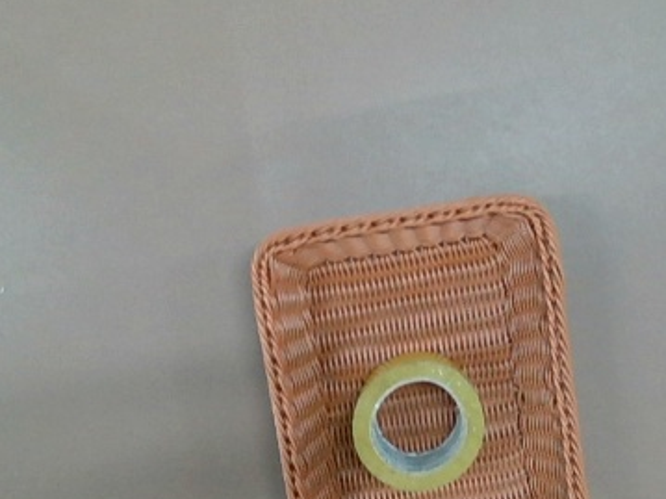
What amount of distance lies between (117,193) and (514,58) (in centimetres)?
36.2

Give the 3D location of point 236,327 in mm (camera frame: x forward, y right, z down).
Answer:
(643, -85, 70)

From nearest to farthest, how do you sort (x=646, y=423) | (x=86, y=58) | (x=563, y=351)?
(x=563, y=351), (x=646, y=423), (x=86, y=58)

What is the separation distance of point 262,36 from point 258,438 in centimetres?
35.2

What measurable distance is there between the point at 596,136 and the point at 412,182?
0.525 ft

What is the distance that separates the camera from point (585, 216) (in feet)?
1.998

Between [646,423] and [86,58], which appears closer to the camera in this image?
[646,423]

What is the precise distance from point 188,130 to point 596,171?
352 millimetres

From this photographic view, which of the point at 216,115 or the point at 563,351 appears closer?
the point at 563,351

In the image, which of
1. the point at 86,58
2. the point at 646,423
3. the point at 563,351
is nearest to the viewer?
the point at 563,351

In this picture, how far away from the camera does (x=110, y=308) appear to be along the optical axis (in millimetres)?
655

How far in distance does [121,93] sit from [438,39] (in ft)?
0.907

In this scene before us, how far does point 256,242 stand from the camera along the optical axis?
2.098 feet

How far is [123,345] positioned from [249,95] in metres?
0.249

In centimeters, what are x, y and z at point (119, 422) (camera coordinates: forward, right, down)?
(65.6, -19.5, 15.9)

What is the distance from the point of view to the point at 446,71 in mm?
618

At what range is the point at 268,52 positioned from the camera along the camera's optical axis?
633 millimetres

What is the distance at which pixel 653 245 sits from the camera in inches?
23.75

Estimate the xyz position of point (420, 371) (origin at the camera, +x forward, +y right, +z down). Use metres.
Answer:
(0.596, 0.074, 0.104)

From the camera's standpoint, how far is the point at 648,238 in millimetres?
604

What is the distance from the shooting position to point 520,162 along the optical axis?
614mm

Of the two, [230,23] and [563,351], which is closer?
[563,351]

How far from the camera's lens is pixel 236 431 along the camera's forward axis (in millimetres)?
645
